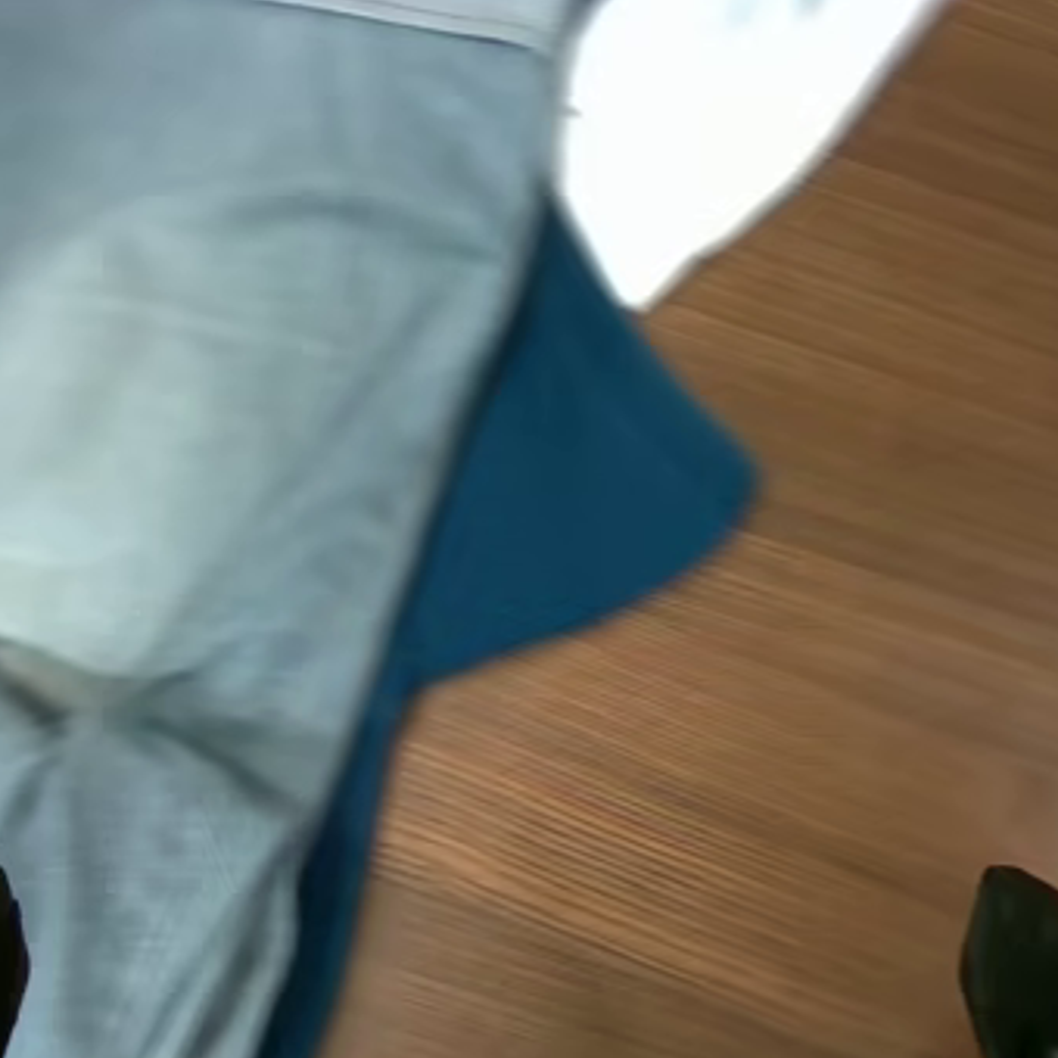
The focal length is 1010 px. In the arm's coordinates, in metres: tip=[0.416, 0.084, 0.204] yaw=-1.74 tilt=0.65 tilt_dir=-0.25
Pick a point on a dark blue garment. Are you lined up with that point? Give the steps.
Dark blue garment: pixel (602, 480)
Where the gripper would land if lowered vertically: (458, 805)
Offset right in the image ≈ 0.044 m
Offset up in the image ≈ 0.100 m
Image right, in the arm's axes = (cos(yaw), sin(yaw)) = (cos(-1.74), sin(-1.74)) = (-0.168, -0.986)
Image up, in the arm's axes = (-sin(yaw), cos(yaw)) = (0.986, -0.168)
Move = offset right × image right + offset up × image up = 0.044 × (-0.168, -0.986) + 0.100 × (0.986, -0.168) = (0.091, -0.060) m
Target = tip + move = (0.416, 0.084) + (0.091, -0.060) = (0.507, 0.024) m
Distance to move = √(0.091² + (-0.060)²) = 0.109 m
Lined up (within 0.02 m)? 0.109 ≥ 0.02, so no
